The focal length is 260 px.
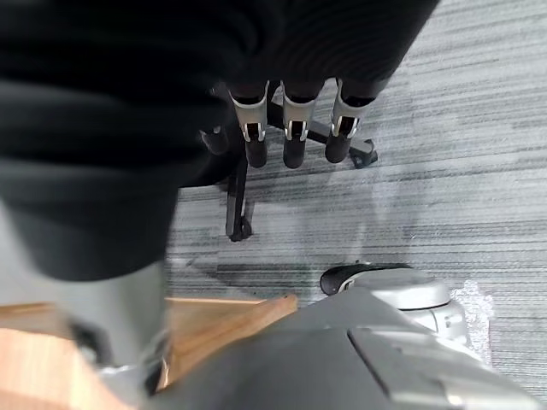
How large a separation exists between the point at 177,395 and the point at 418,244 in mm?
626

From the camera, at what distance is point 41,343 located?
0.217 metres

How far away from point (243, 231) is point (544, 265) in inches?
26.02

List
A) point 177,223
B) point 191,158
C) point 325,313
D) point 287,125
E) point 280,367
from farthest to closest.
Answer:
point 177,223, point 325,313, point 287,125, point 280,367, point 191,158

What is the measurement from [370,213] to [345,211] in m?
0.058

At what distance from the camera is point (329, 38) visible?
0.198 ft

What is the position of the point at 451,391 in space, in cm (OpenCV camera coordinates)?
(7.0, 6.7, 9.7)

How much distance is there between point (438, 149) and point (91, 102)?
2.394 ft

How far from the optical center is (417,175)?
0.617 metres

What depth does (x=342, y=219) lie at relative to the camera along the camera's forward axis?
2.137 feet

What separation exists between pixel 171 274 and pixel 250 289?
0.253 meters

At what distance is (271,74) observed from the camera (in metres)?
0.071

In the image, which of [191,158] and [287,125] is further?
[287,125]

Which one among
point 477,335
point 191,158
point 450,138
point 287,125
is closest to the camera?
point 191,158

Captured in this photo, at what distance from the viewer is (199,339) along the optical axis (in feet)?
0.799

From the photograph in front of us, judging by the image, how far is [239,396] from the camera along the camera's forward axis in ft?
0.305

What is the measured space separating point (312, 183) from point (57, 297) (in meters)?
0.663

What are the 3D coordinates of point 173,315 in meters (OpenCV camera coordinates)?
(-0.137, 0.148, 0.379)

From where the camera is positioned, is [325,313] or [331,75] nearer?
[331,75]

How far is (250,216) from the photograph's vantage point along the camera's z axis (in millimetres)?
727

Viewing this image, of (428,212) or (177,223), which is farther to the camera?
(177,223)

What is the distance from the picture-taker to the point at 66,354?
8.24 inches

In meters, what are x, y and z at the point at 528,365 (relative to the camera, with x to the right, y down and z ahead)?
(0.531, 0.304, 0.506)
